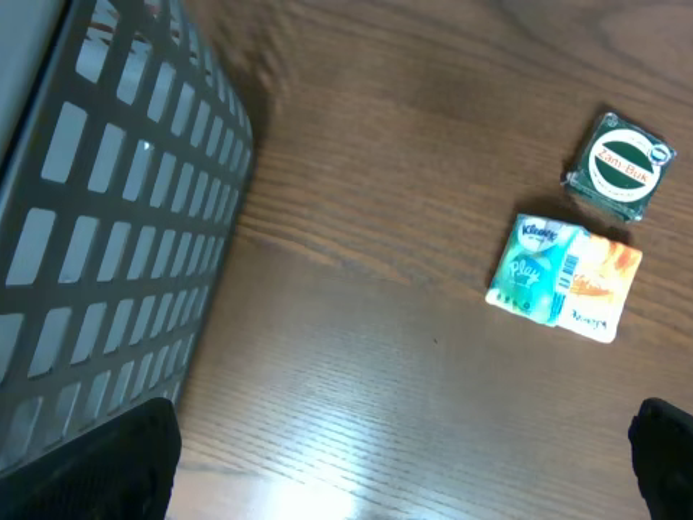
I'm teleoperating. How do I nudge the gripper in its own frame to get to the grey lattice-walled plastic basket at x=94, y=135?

Left: 0.111 metres, up: 0.039 metres, forward: 0.102 metres

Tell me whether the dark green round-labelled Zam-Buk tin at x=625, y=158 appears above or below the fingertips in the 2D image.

Above

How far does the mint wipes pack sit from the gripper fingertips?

0.264 metres

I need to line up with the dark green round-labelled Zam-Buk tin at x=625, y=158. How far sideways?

Right: 0.173 metres

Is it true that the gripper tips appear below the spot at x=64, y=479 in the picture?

No

